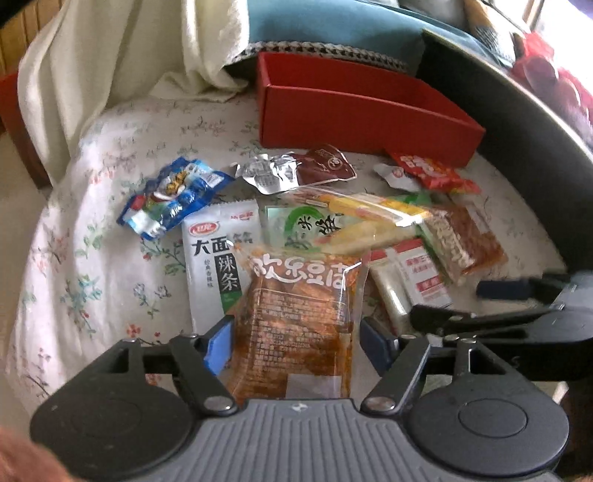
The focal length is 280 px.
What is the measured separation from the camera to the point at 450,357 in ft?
0.274

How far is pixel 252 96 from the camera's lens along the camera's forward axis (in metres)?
0.351

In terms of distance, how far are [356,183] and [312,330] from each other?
0.172 m

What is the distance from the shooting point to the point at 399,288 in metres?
0.188

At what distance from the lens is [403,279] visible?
19.3 centimetres

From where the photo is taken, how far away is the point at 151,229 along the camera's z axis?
7.25 inches

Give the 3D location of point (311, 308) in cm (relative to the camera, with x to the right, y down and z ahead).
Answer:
(0.7, 2.7, 14.5)

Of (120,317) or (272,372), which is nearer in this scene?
(272,372)

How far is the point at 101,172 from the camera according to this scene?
218 mm

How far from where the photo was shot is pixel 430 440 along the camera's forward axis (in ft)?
0.143

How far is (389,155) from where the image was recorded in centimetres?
28.1

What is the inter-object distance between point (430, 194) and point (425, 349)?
8.29 inches

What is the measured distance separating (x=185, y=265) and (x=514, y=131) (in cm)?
46.6

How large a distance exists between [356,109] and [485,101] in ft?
0.898

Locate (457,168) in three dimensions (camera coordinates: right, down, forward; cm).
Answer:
(22.5, -12.6, 32.8)

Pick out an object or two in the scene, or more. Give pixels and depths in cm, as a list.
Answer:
- orange-brown snack packet [297,319]: 14.1 cm
- floral tablecloth [74,260]: 17.0 cm
- red box [363,115]: 25.5 cm
- red-and-white strip packet [415,278]: 19.4 cm

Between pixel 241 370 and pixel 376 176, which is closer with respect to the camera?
pixel 241 370

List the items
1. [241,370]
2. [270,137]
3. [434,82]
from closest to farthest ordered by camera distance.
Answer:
[241,370] → [270,137] → [434,82]
